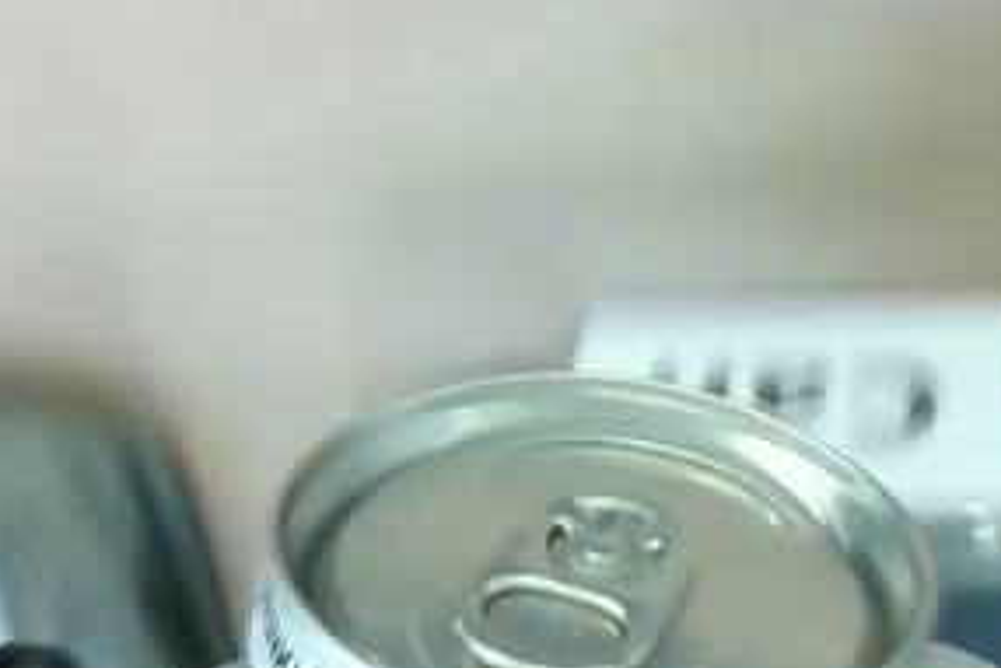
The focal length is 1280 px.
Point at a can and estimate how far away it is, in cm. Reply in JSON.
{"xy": [596, 666], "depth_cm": 9.7}
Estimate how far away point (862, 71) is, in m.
0.309
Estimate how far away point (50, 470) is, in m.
0.357
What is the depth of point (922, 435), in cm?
28.3
